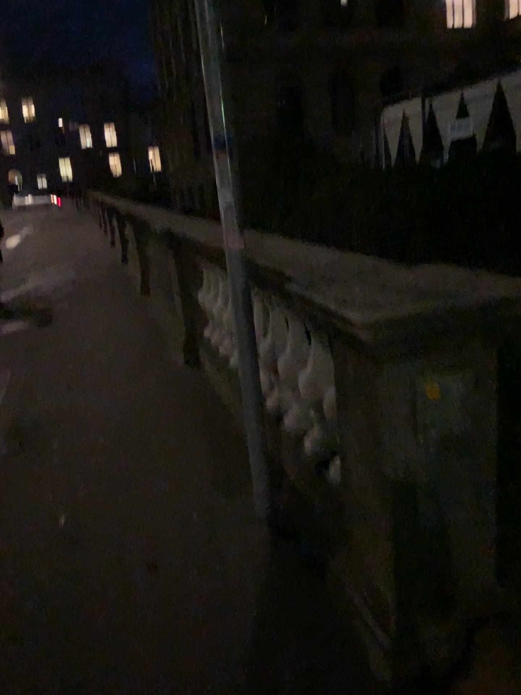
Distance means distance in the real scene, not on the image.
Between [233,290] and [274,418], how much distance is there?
1.00m

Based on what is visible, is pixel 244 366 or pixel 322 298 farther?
pixel 244 366

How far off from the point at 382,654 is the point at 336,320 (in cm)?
94

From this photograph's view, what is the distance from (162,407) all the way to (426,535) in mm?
2266

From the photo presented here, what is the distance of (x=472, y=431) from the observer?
1.58 m

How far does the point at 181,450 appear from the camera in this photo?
300cm

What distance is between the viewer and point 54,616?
6.44 feet

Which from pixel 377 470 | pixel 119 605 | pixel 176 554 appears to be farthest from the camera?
pixel 176 554

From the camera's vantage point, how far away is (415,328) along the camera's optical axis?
1419 millimetres

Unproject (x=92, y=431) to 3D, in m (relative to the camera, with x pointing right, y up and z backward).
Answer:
(-0.97, -0.53, -3.35)

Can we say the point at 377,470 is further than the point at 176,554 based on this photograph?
No

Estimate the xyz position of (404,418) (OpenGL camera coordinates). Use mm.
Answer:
(374, -202, -1486)

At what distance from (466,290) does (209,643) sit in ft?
4.25

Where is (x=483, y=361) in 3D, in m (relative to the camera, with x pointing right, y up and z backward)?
(0.60, -0.06, -1.53)

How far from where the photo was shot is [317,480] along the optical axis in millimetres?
2301

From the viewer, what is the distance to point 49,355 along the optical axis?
16.3 feet

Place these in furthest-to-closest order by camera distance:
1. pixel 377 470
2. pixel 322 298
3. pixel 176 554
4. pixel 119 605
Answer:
pixel 176 554
pixel 119 605
pixel 377 470
pixel 322 298

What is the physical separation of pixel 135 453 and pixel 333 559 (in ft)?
4.84

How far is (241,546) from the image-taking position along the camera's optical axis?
220 cm

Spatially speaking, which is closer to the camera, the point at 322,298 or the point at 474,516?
the point at 322,298

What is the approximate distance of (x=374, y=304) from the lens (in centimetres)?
132

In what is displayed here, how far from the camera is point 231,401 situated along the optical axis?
11.8 ft

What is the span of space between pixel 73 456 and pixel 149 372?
1.26 metres
